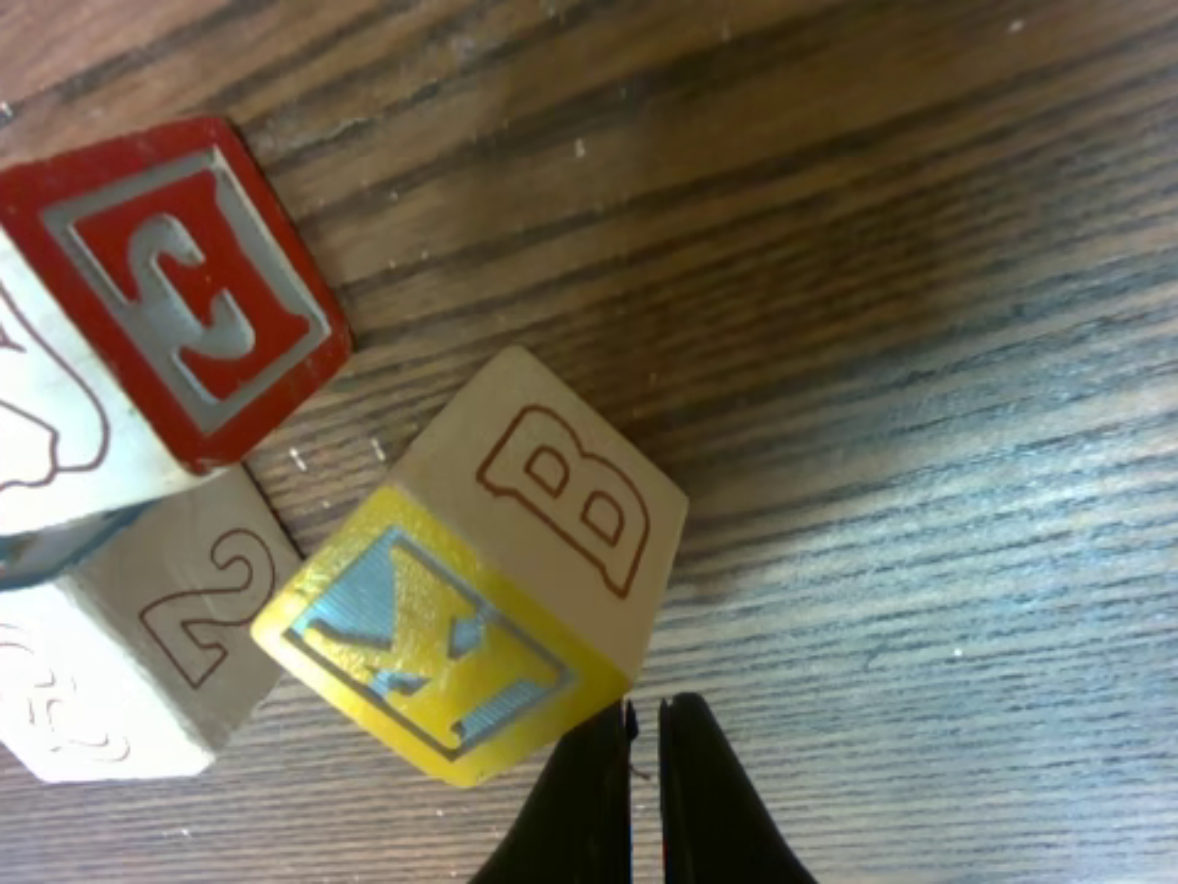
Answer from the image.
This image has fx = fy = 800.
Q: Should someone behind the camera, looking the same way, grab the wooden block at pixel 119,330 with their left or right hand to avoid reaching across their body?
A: Left.
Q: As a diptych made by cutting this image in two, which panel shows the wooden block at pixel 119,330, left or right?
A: Left.
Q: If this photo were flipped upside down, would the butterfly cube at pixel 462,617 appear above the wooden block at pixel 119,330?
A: Yes.
